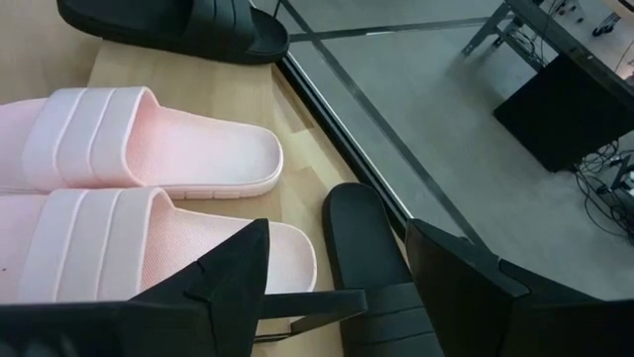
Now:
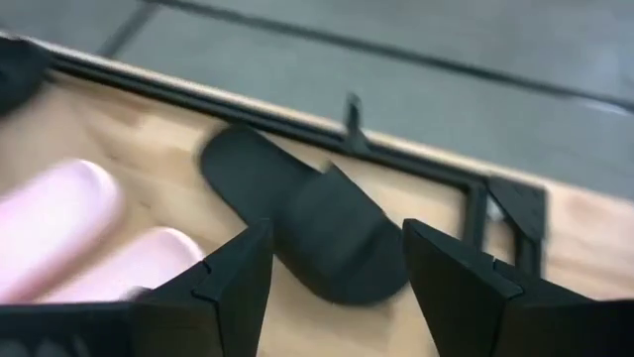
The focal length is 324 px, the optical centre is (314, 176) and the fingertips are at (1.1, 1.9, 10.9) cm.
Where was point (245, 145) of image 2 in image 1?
[368, 211]
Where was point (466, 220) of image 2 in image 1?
out of view
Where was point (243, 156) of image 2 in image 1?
[364, 218]
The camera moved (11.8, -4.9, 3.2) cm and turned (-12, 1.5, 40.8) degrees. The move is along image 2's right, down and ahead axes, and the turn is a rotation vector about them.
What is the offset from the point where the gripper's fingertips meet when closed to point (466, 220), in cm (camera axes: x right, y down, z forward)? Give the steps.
In image 1: out of view, so can't triangulate
Estimated depth ≈ 32.6 cm
Right of the camera = (x − centre x) × depth / focal length = (466 − 314) × 32.6 / 324 = 15.3 cm
Down from the camera = (y − centre y) × depth / focal length = (220 − 176) × 32.6 / 324 = 4.4 cm
From the fingertips = (right, down, depth) − fingertips = (15.3, 4.4, 32.6) − (1.1, 1.9, 10.9) = (14.2, 2.5, 21.7) cm
Is that point where the fingertips would close? no
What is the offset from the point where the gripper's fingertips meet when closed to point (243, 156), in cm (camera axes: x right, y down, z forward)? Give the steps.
In image 1: (364, 218)
Lens distortion: small
With the camera's turn undone = (364, 218) rotated by (12, -1.5, -40.8) degrees = (348, 115)
Parallax in x = 348 − 243 = 105 px
Pixels from centre = 348 − 314 = 34 px
Depth = (focal length × move right − pixels from centre × move ahead) / parallax = (324 × 11.8 − 34 × 3.2) / 105 = (3823.2 − 108.8) / 105 = 3714.4 / 105 = 35.4 cm
Right of the camera = (x − centre x) × depth / focal length = (243 − 314) × 35.4 / 324 = -7.8 cm
Down from the camera = (y − centre y) × depth / focal length = (156 − 176) × 35.4 / 324 = -2.2 cm
From the fingertips = (right, down, depth) − fingertips = (-7.8, -2.2, 35.4) − (1.1, 1.9, 10.9) = (-8.9, -4.1, 24.5) cm
Is that point where the fingertips would close? no
